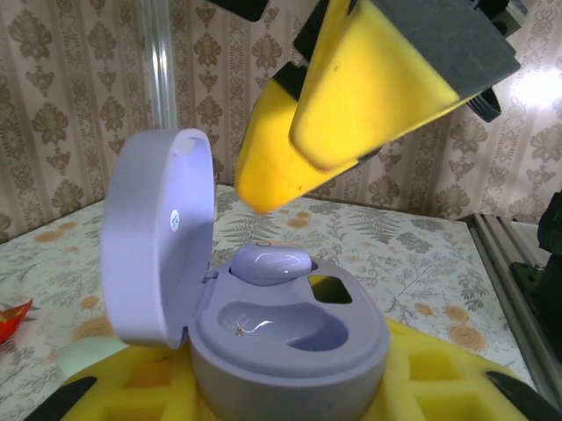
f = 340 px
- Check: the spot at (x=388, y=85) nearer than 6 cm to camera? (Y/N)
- N
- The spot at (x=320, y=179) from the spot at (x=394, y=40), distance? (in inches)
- Straight line: 3.1 in.
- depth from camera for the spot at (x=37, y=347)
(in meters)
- That's 0.335 m.
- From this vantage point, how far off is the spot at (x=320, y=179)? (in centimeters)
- Depth: 15.3 cm.
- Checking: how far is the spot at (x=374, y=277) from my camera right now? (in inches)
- 18.7 in, roughly.
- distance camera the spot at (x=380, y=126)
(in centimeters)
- Roughly 8.4 cm from the viewpoint.
